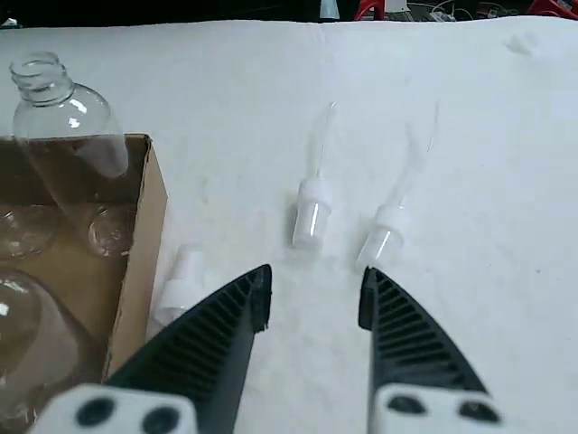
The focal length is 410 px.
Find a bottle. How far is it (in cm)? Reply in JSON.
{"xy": [67, 128], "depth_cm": 17.1}
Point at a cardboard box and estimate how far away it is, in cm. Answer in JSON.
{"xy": [105, 291], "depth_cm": 22.8}
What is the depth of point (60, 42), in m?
0.390
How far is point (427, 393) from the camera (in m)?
0.076
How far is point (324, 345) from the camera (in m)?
0.212
